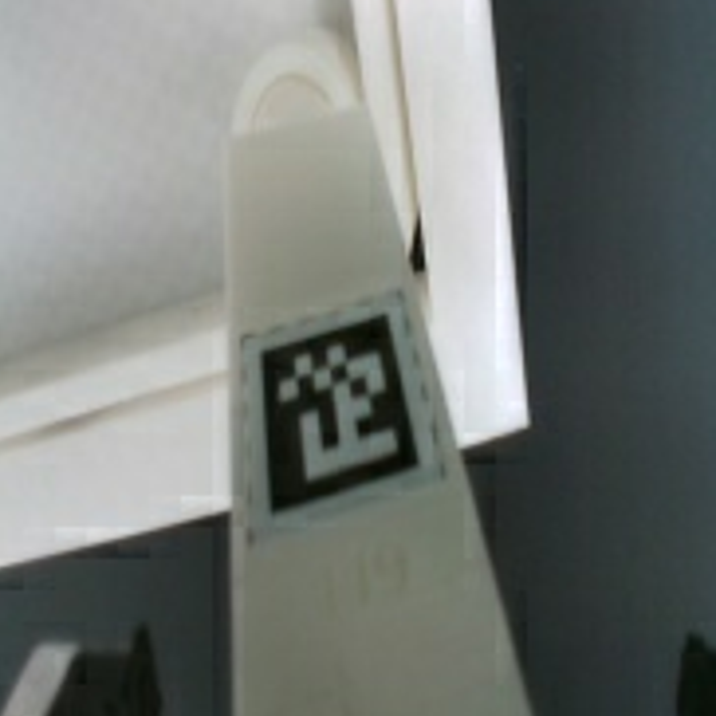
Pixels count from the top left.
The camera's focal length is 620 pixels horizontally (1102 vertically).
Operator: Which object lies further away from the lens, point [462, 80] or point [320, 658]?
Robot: Point [462, 80].
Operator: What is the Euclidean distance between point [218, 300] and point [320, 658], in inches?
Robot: About 4.7 inches.
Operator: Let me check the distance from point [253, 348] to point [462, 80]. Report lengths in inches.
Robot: About 2.7 inches.
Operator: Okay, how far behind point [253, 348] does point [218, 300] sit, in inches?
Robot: About 3.3 inches.
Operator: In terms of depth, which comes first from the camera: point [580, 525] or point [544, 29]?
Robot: Point [544, 29].
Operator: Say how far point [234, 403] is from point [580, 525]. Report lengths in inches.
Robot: About 5.3 inches.
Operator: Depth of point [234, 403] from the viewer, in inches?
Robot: About 3.6 inches.
